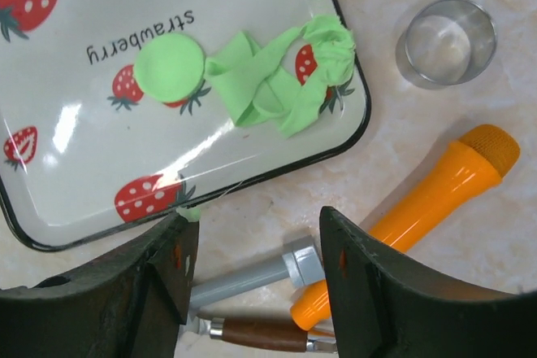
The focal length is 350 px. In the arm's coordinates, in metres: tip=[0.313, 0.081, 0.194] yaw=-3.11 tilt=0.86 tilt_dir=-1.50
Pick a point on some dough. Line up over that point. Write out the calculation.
Dough: at (270, 89)
Where the gripper would land: (269, 184)
Offset right in the picture: about 0.002 m
Offset up in the picture: about 0.086 m
Picture right, in the arm's axes = (cos(yaw), sin(yaw)) = (cos(-3.11), sin(-3.11)) = (-1.000, -0.032)
Picture up, in the arm's axes = (-sin(yaw), cos(yaw)) = (0.032, -1.000)
Move = offset right * picture right + offset up * picture up = 0.002 * (-1.000, -0.032) + 0.086 * (0.032, -1.000) = (0.001, -0.086) m
Target = tip + move = (0.313, 0.081) + (0.001, -0.086) = (0.314, -0.005) m
Length of the move = sqrt(0.001^2 + (-0.086)^2) = 0.086 m
Lined up already (within 0.02 m)? 0.086 >= 0.02, so no
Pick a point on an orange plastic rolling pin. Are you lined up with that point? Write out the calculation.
Orange plastic rolling pin: at (433, 195)
Where the gripper would land: (269, 184)
Offset right in the picture: about 0.135 m
Offset up in the picture: about -0.005 m
Picture right, in the arm's axes = (cos(yaw), sin(yaw)) = (cos(-3.11), sin(-3.11)) = (-1.000, -0.032)
Picture up, in the arm's axes = (-sin(yaw), cos(yaw)) = (0.032, -1.000)
Move = offset right * picture right + offset up * picture up = 0.135 * (-1.000, -0.032) + (-0.005) * (0.032, -1.000) = (-0.135, 0.001) m
Target = tip + move = (0.313, 0.081) + (-0.135, 0.001) = (0.178, 0.082) m
Length of the move = sqrt((-0.135)^2 + 0.001^2) = 0.135 m
Lined up (within 0.02 m)? 0.135 >= 0.02, so no
